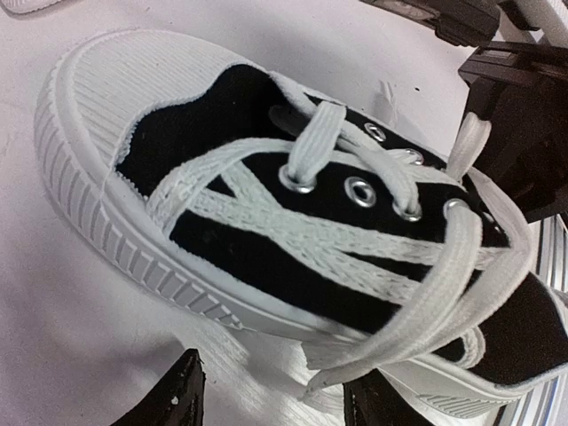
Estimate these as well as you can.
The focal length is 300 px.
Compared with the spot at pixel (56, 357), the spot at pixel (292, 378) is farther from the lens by 0.03 metres.
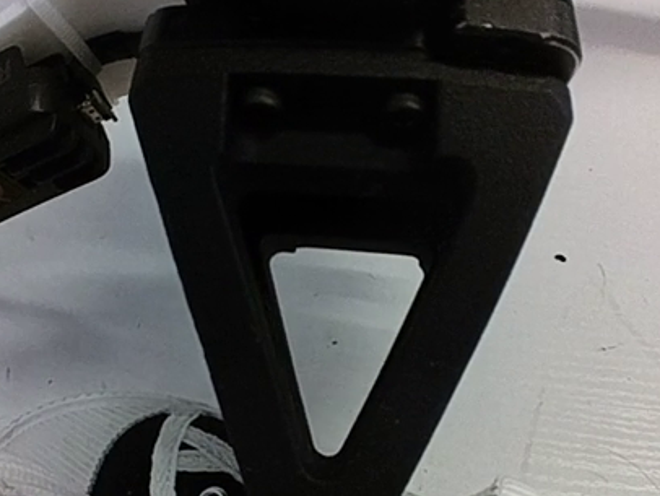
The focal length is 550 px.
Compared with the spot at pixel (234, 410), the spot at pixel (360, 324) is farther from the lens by 0.12 metres.
